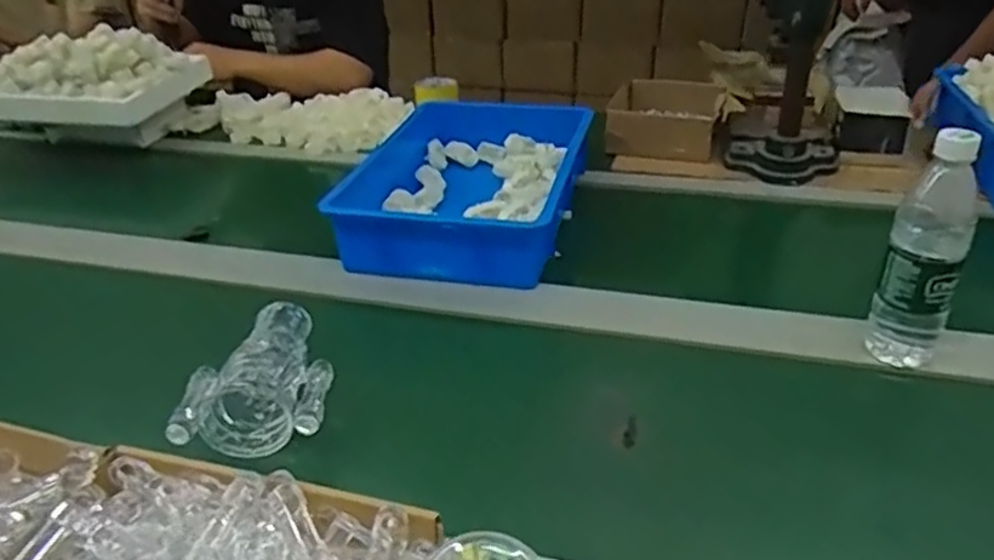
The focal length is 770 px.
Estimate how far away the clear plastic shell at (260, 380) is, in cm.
71.5
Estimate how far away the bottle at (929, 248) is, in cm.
69.2
